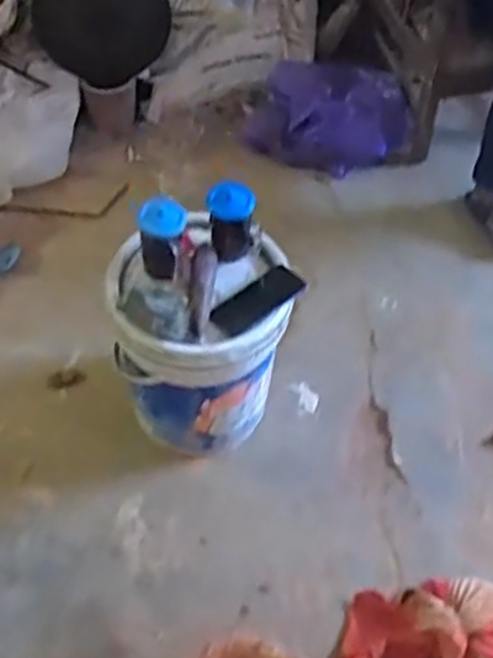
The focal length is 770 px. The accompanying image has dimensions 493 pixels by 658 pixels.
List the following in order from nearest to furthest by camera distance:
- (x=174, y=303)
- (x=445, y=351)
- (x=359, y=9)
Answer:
1. (x=174, y=303)
2. (x=445, y=351)
3. (x=359, y=9)

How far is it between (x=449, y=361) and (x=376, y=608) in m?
0.516

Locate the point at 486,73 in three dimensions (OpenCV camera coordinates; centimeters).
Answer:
(57.3, -61.0, 179.1)

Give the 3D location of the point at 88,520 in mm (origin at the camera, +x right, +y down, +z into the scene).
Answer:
(-278, 330, 1395)

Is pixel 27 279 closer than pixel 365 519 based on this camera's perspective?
No

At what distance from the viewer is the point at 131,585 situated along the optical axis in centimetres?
134.2

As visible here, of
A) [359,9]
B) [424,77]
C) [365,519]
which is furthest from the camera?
[359,9]

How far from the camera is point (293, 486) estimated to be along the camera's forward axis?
142.3 cm

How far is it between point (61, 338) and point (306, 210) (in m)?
0.650

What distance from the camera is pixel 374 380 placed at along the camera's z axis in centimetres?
157.4

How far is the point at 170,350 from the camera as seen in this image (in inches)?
46.10

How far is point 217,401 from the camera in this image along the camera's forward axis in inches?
51.45

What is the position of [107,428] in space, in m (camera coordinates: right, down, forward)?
(-0.260, 0.182, 1.473)

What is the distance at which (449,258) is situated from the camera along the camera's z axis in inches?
68.16

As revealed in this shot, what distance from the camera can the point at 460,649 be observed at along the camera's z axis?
1.228 metres

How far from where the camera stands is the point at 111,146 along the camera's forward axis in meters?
1.916

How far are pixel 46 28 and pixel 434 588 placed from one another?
4.804 ft

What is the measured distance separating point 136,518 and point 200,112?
42.03 inches

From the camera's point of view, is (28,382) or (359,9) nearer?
(28,382)

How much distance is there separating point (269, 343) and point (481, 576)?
1.749ft

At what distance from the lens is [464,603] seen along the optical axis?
127.7 cm

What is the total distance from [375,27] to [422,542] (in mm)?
1254

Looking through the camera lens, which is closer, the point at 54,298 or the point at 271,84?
the point at 54,298
